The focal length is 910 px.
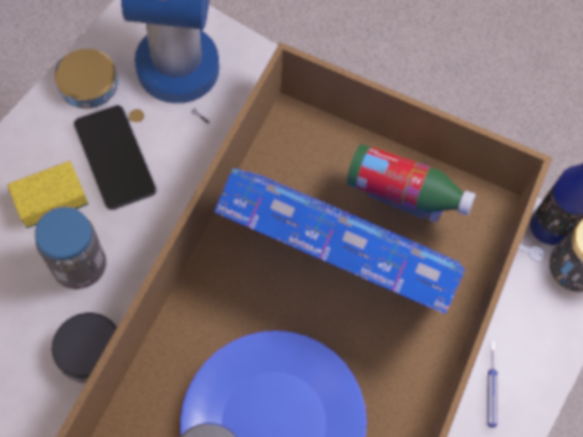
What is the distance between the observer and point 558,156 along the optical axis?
7.196 ft

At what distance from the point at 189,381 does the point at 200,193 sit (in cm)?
24.1

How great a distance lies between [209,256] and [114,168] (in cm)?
18.6

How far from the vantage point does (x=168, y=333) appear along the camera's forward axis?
119.6cm

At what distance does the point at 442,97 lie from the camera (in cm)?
224.4

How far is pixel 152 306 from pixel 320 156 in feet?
1.075

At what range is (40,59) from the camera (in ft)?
7.344

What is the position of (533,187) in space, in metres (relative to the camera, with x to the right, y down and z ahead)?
(0.318, -0.040, 1.174)

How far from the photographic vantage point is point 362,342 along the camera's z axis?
120.0 cm

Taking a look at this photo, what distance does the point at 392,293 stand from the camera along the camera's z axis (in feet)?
4.026

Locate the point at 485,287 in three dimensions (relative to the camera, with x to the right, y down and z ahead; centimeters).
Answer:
(26.6, 9.5, 123.5)

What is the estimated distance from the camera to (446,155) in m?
1.284

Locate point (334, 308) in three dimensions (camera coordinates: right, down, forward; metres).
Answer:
(0.058, 0.120, 1.216)

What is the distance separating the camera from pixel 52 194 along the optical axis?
1.228m

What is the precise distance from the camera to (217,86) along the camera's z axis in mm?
1343
